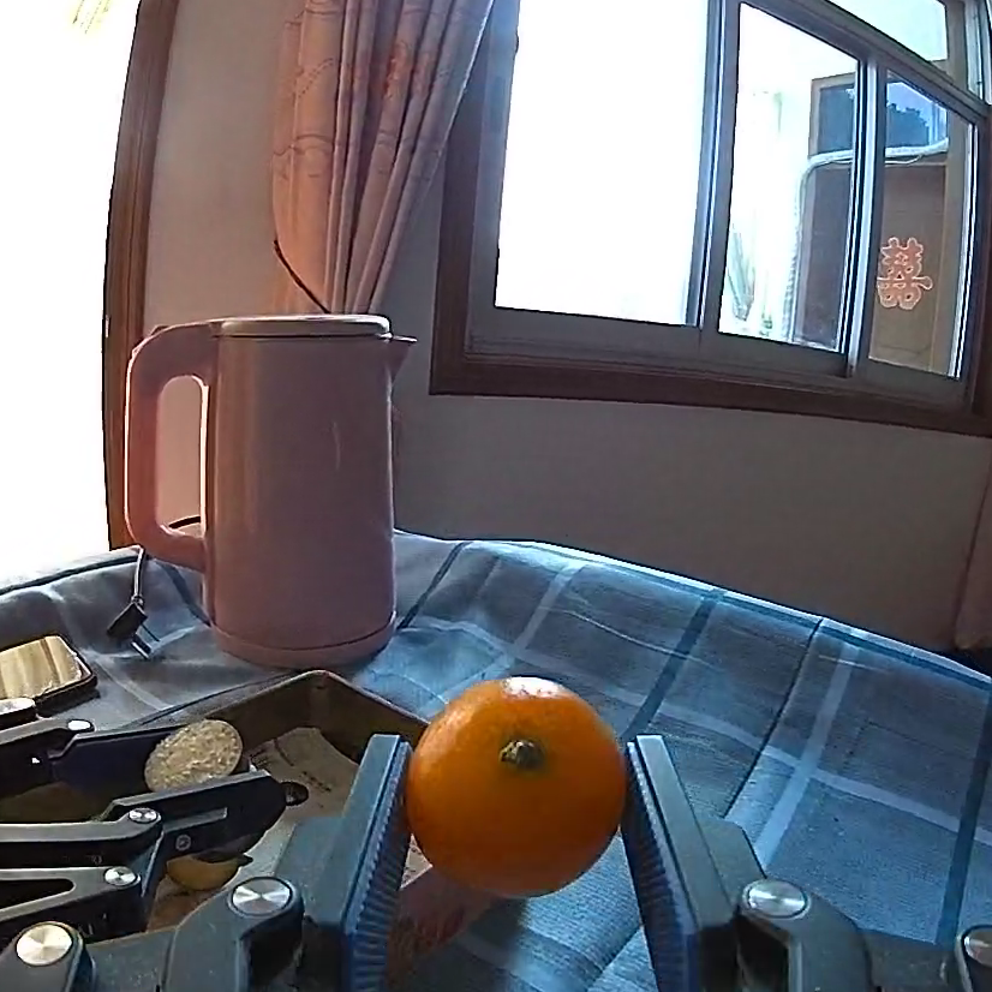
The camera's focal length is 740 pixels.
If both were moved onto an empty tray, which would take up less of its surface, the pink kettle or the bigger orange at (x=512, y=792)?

the bigger orange

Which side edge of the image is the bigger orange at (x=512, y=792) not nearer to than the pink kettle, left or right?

left

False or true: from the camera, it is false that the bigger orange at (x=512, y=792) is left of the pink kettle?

true

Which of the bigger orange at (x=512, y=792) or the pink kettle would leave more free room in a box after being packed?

the bigger orange

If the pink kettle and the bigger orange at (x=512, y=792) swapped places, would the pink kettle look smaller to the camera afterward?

no

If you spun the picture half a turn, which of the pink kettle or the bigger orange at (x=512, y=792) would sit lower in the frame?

the pink kettle

